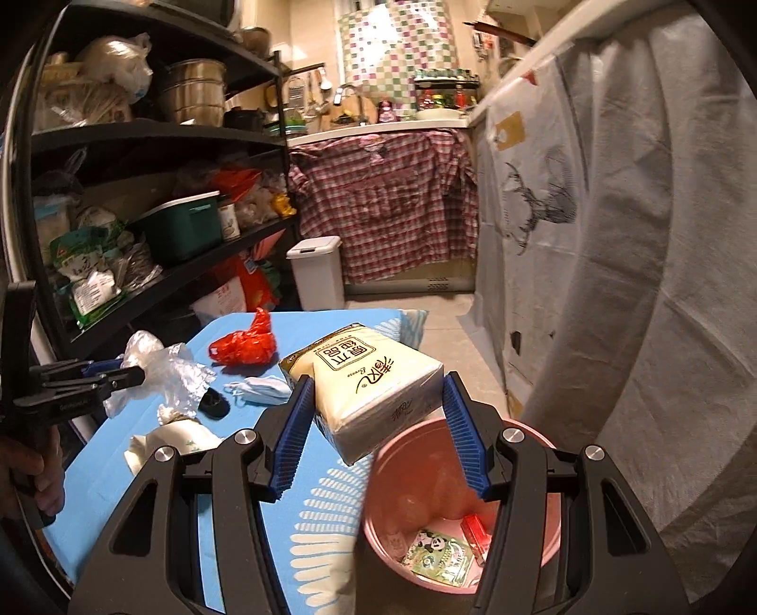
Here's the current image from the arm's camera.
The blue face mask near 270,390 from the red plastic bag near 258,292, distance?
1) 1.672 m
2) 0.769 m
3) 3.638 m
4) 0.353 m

2)

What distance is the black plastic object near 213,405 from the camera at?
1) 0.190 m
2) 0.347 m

2)

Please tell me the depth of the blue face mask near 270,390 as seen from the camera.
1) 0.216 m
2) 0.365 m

2)

